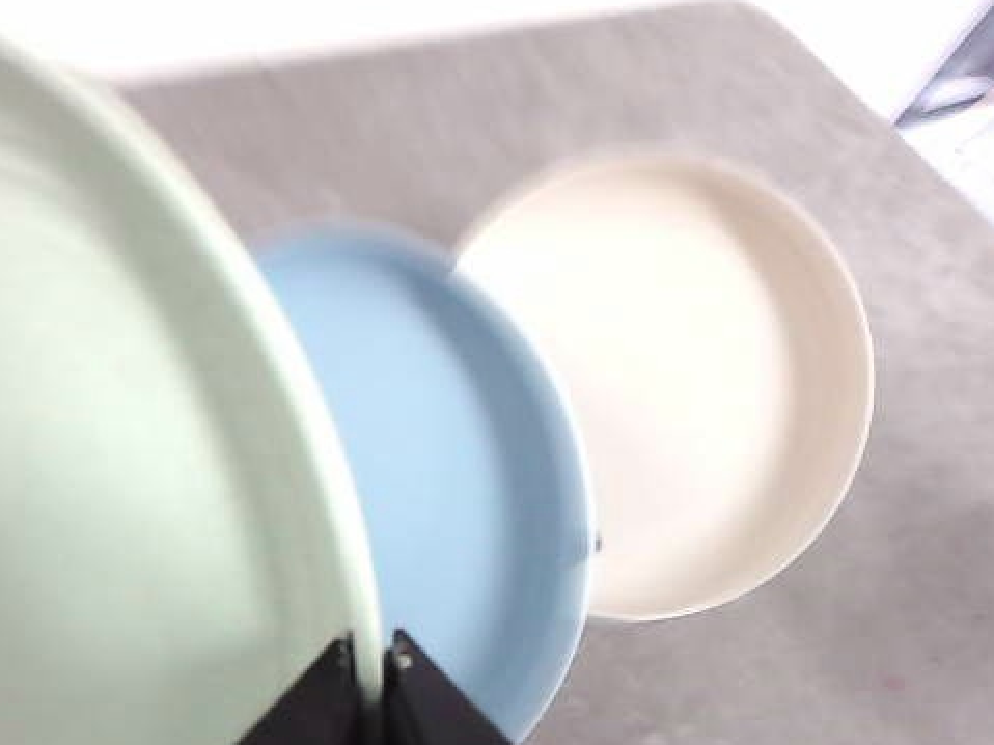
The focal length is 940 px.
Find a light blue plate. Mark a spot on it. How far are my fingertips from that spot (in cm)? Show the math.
Where the fingertips would meet: pixel (372, 663), depth: about 13.3 cm
Light blue plate: pixel (455, 430), depth: about 32.5 cm
Forward = object depth - fingertip depth = 32.5 - 13.3 = 19.2 cm
Right of the fingertips: about 2.8 cm
Down from the fingertips: about -4.2 cm
Straight-line distance = sqrt(forward^2 + right^2 + down^2) = sqrt(19.2^2 + 2.8^2 + (-4.2)^2) = 19.9 cm
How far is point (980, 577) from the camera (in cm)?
57.7
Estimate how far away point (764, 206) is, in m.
0.39
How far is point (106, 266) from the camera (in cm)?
15.3
